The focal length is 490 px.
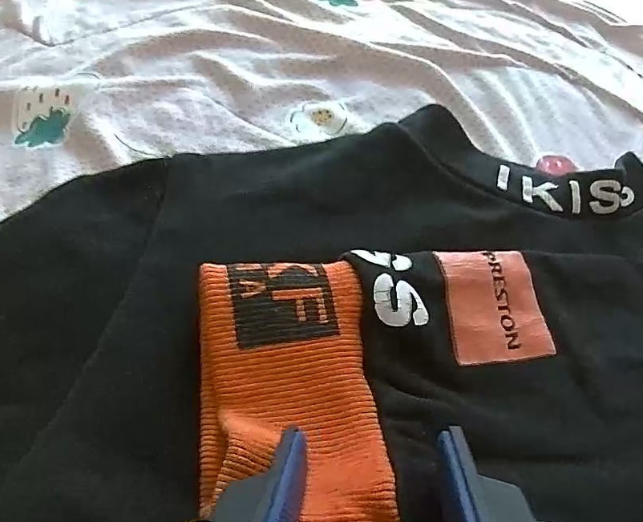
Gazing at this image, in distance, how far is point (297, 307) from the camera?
0.149 m

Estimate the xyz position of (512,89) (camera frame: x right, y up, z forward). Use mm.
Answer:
(128, 122, 309)

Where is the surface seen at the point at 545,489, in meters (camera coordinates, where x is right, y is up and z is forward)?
(0.066, -0.066, 0.123)

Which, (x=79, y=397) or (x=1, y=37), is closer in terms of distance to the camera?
(x=79, y=397)

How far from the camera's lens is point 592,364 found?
0.531 feet

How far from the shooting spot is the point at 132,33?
0.986ft

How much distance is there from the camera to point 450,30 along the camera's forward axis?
0.355m

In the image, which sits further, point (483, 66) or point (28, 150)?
point (483, 66)

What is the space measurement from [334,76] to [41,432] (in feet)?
0.799

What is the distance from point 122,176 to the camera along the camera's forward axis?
0.618ft

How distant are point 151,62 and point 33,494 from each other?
25.4cm

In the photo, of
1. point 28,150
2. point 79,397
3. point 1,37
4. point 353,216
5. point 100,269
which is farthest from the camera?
point 1,37

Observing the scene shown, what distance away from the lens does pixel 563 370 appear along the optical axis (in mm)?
161

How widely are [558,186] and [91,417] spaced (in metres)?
0.226

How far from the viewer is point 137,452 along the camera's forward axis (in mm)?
118

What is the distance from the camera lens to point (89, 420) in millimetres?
119

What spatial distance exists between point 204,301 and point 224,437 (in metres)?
0.041

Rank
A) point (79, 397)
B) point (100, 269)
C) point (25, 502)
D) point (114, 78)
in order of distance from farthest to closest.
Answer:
point (114, 78) > point (100, 269) > point (79, 397) > point (25, 502)

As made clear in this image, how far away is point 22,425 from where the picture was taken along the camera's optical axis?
0.364 ft

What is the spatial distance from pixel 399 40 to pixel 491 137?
0.382 feet

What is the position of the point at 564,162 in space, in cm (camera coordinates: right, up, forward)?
(14.5, 6.4, 27.1)

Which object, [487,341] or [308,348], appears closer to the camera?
[308,348]

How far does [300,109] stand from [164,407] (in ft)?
0.591
